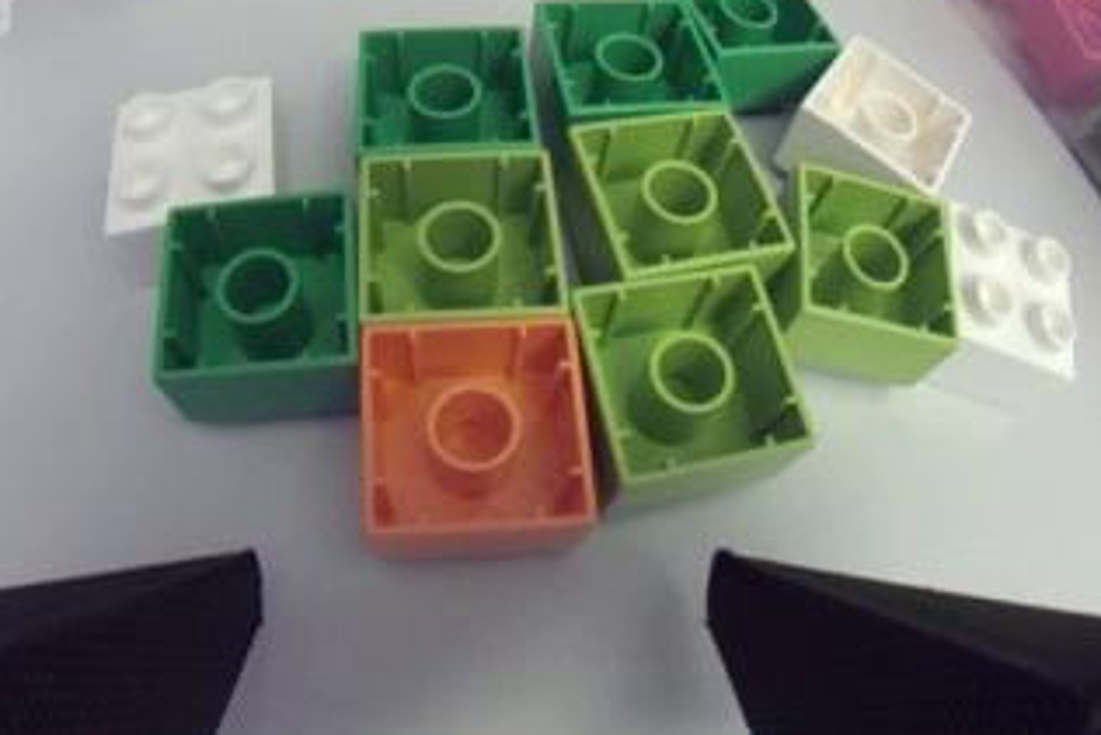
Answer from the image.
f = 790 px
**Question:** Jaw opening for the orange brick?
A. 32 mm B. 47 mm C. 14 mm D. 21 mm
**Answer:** A. 32 mm

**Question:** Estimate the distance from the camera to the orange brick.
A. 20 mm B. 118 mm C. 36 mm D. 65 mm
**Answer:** B. 118 mm

